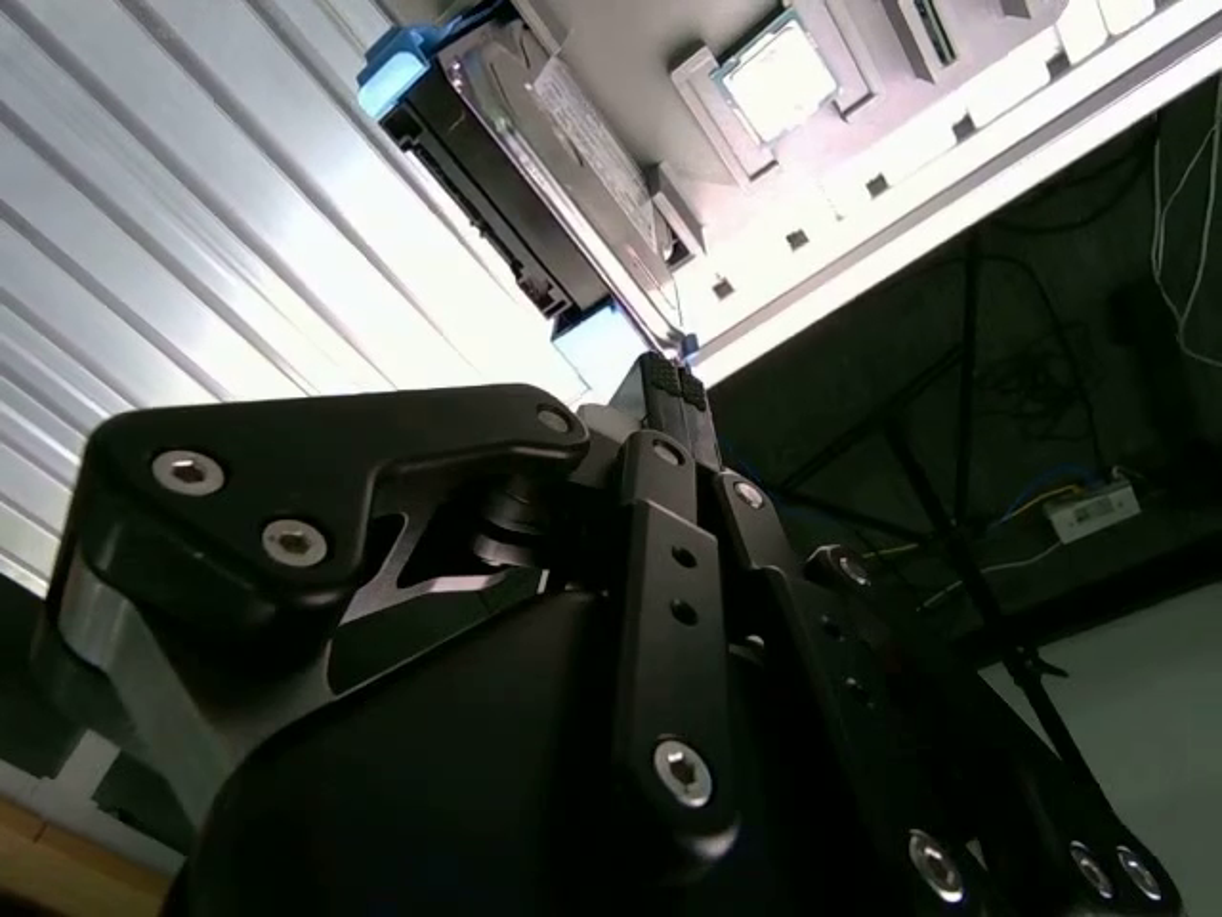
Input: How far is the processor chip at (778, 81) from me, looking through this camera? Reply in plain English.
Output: Relative to the camera, the processor chip at (778, 81) sits at a depth of 28.8 cm.
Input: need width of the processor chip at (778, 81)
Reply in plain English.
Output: The processor chip at (778, 81) has a width of 3.5 cm.
